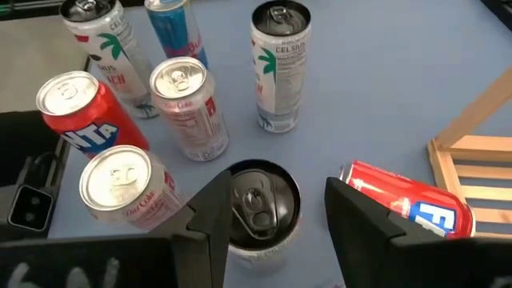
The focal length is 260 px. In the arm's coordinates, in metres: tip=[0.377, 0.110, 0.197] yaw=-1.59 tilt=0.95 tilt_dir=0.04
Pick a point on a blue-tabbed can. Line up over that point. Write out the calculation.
Blue-tabbed can: at (170, 12)
Spot straight below the gripper: (283, 222)
Gap right in the picture ≈ -0.114 m
Gap up in the picture ≈ 0.235 m
Picture right, in the arm's axes = (cos(yaw), sin(yaw)) = (cos(-1.59), sin(-1.59)) = (-0.019, -1.000)
Picture up, in the arm's axes = (-sin(yaw), cos(yaw)) = (1.000, -0.019)
Move = gap right × picture right + gap up × picture up = -0.114 × (-0.019, -1.000) + 0.235 × (1.000, -0.019) = (0.237, 0.110) m
Target = tip + move = (0.377, 0.110) + (0.237, 0.110) = (0.614, 0.220) m
Distance to move = √(0.237² + 0.110²) = 0.261 m
Lined up before moving (within 0.02 m)? 0.261 ≥ 0.02, so no
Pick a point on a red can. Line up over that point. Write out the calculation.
Red can: at (84, 113)
Spot straight below the gripper: (283, 222)
Gap right in the picture ≈ -0.178 m
Gap up in the picture ≈ 0.111 m
Picture right, in the arm's axes = (cos(yaw), sin(yaw)) = (cos(-1.59), sin(-1.59)) = (-0.019, -1.000)
Picture up, in the arm's axes = (-sin(yaw), cos(yaw)) = (1.000, -0.019)
Move = gap right × picture right + gap up × picture up = -0.178 × (-0.019, -1.000) + 0.111 × (1.000, -0.019) = (0.114, 0.176) m
Target = tip + move = (0.377, 0.110) + (0.114, 0.176) = (0.491, 0.286) m
Distance to move = √(0.114² + 0.176²) = 0.210 m
Lined up before moving (within 0.02 m)? 0.210 ≥ 0.02, so no
